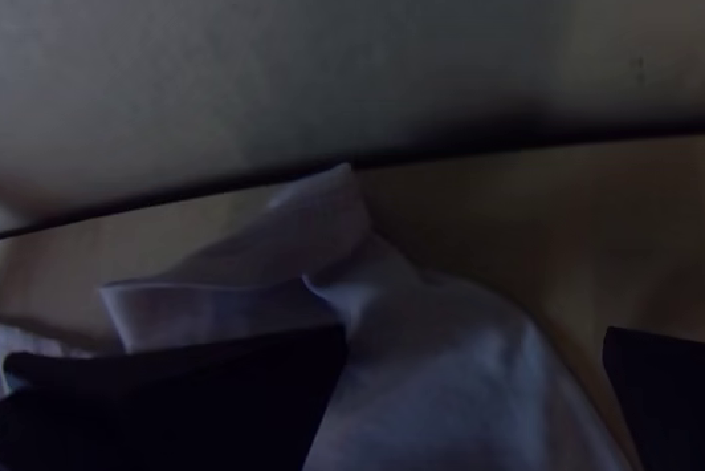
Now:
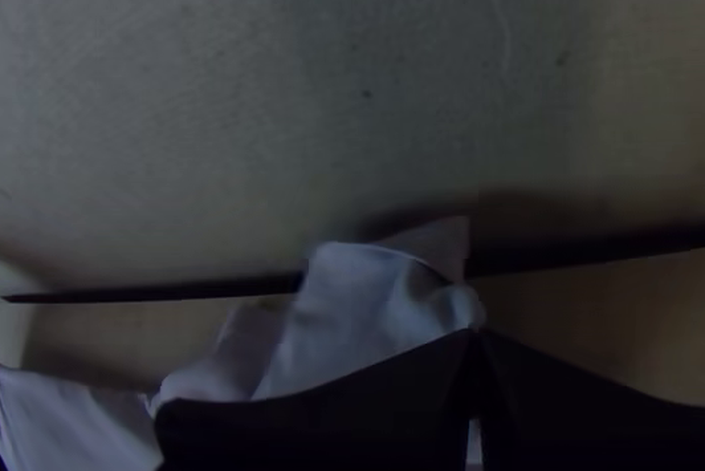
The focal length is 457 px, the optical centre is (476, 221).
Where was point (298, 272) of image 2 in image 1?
[272, 159]
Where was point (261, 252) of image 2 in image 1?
[229, 134]
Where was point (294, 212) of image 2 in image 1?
[269, 70]
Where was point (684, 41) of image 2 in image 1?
out of view
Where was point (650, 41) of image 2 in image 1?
out of view
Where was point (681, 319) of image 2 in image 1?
out of view
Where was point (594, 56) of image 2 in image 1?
out of view
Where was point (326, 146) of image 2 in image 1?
out of view
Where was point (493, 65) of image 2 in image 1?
out of view
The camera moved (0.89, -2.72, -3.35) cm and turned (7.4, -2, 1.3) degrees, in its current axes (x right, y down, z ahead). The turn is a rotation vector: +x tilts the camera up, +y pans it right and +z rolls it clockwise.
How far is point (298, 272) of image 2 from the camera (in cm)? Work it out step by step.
Same point in image 1: (272, 159)
Lens distortion: too large to triangulate
Depth by eye ~ 22.1 cm
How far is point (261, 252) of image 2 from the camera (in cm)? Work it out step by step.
Same point in image 1: (229, 134)
Lens distortion: too large to triangulate
Depth by eye ~ 20.7 cm
